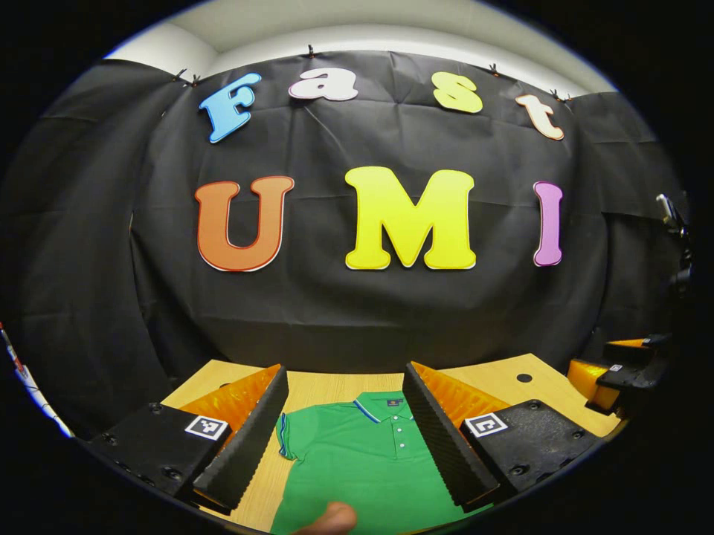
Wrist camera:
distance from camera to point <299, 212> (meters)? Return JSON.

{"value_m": 0.595}

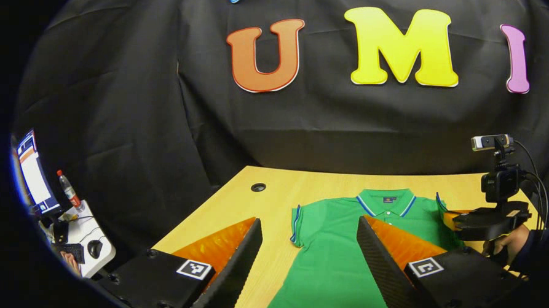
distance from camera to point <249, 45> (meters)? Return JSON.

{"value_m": 0.621}

